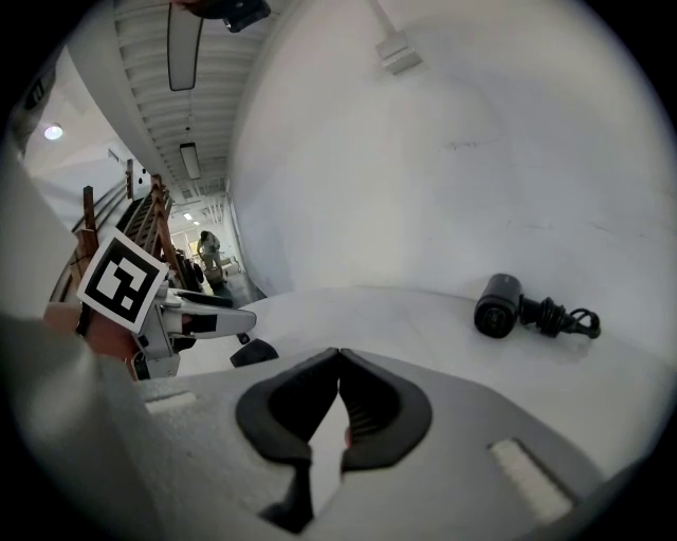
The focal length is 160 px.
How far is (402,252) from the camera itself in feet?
1.301

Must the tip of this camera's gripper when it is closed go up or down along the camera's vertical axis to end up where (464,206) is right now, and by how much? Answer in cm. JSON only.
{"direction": "up", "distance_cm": 17.8}

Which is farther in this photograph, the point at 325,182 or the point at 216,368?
the point at 325,182

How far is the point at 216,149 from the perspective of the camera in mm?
1649

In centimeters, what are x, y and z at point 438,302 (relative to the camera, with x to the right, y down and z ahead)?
(21.6, 7.2, 31.4)

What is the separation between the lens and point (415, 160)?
0.291 metres

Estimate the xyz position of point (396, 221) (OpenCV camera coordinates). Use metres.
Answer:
(0.141, -0.124, 0.381)

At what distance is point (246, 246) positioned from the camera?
7.159ft

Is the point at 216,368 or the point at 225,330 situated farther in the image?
the point at 216,368

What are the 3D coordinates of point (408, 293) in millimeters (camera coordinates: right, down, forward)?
(171, 58, 377)

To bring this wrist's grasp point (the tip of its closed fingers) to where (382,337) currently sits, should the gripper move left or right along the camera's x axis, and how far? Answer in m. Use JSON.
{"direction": "right", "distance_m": 0.079}

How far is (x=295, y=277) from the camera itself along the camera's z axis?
1.017 metres

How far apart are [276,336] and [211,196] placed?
374.0cm

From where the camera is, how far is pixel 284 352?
255 mm

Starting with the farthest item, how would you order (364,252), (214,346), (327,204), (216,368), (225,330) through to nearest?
(327,204)
(364,252)
(214,346)
(216,368)
(225,330)

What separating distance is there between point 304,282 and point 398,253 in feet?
2.162

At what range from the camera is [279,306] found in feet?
1.369

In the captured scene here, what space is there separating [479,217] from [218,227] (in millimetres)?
4562

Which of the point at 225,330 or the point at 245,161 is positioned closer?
the point at 225,330

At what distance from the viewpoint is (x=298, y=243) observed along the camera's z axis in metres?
0.830

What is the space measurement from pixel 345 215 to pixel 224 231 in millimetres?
4166

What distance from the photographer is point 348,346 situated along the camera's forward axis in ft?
0.825

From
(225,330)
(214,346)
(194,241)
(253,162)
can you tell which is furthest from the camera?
(194,241)

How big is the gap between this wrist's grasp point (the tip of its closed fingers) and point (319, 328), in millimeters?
216

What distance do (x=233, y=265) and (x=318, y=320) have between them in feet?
13.335

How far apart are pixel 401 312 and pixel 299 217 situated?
0.638 m

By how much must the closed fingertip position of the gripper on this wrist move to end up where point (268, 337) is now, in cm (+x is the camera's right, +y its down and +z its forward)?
(-14.2, 8.7, 19.1)
